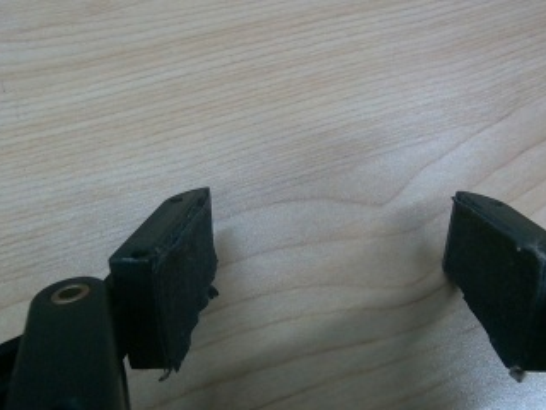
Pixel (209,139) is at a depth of 5.0 in.
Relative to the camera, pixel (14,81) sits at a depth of 5.5 in.
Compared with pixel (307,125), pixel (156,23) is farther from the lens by 0.8 in.
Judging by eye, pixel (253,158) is 4.8 in from the camera.
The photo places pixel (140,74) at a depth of 5.5 in.
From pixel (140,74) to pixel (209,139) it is 1.5 in.
